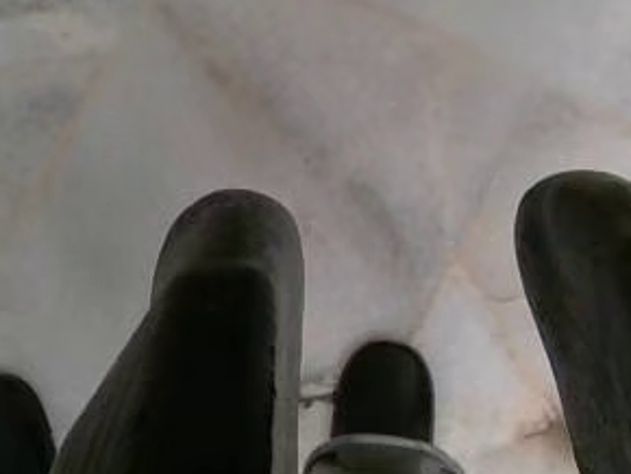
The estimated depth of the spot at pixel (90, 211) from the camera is 0.67 metres.
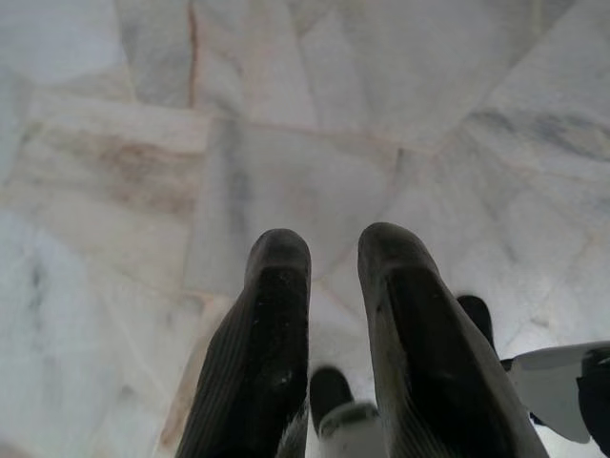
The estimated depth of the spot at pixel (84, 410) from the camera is 0.64 metres.
